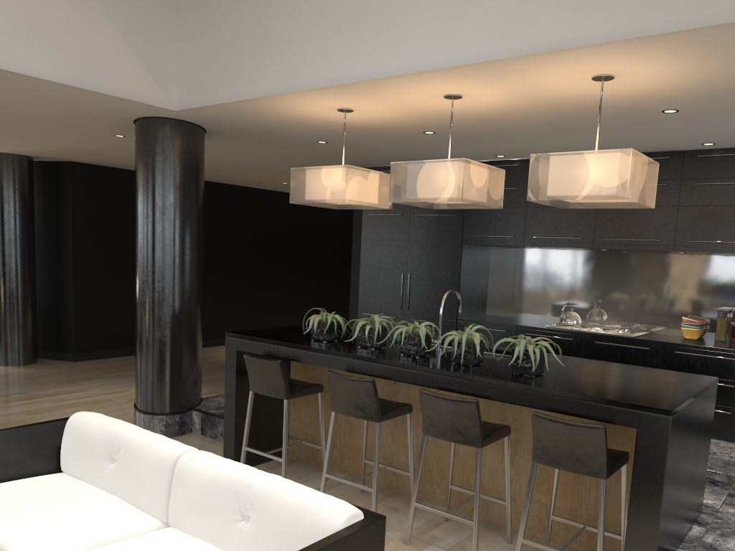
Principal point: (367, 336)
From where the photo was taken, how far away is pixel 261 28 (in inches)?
170

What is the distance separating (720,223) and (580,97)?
2.31 meters

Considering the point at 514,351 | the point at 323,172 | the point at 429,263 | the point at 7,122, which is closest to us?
the point at 514,351

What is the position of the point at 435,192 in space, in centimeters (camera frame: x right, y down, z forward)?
(42, -88, 390)

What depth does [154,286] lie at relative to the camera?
5.42 m

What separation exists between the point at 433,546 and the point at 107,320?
698cm

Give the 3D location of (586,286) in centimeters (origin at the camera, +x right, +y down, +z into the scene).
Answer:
(237, -54, 686)

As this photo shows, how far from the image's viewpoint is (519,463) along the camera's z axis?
13.1 ft

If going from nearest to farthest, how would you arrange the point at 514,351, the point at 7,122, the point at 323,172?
the point at 514,351
the point at 323,172
the point at 7,122

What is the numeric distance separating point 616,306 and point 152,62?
4972 mm

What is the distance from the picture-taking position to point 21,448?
323 cm

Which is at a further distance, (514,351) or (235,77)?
(235,77)

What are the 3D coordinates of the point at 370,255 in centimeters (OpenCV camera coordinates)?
(4, -99, 775)

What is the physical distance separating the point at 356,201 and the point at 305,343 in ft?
3.45

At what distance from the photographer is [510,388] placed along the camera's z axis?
3.37 meters

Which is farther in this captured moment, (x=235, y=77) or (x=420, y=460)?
(x=235, y=77)

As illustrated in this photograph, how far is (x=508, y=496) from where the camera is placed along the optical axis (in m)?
3.81

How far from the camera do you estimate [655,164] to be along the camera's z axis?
11.7ft

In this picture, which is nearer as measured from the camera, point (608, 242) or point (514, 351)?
point (514, 351)

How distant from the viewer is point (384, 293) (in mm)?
7668

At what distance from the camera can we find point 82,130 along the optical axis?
608 cm

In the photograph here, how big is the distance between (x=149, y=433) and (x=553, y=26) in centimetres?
279

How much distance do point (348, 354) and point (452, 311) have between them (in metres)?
3.27
